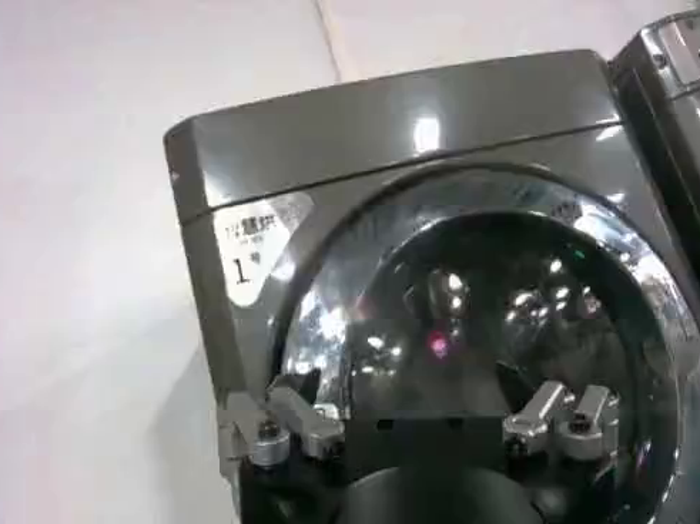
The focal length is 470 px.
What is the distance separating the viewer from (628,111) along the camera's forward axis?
2.362 ft

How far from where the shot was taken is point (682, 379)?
20.55 inches

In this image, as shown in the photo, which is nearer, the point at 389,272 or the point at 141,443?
the point at 389,272

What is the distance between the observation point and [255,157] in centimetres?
55.1

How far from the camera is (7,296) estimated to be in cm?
110.3

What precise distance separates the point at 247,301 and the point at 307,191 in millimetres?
140

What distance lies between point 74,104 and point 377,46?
788 mm

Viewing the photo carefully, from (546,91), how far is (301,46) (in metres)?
0.871

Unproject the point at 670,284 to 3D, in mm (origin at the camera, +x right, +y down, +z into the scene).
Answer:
(396, 27, 545)

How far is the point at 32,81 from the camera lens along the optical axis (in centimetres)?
123.8

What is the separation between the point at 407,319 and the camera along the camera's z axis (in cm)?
57.7

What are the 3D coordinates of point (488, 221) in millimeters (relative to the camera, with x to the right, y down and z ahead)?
(169, -49, 561)

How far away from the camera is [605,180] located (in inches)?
23.13

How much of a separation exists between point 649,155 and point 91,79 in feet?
4.194

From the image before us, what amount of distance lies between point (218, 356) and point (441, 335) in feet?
0.865

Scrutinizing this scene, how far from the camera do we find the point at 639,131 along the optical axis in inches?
27.68

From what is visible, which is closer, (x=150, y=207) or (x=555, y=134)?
(x=555, y=134)

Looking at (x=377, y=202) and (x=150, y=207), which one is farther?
(x=150, y=207)

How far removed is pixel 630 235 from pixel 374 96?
364mm

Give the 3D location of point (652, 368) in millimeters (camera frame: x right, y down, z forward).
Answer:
(374, 131, 546)

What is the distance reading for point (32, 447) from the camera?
1.024 meters
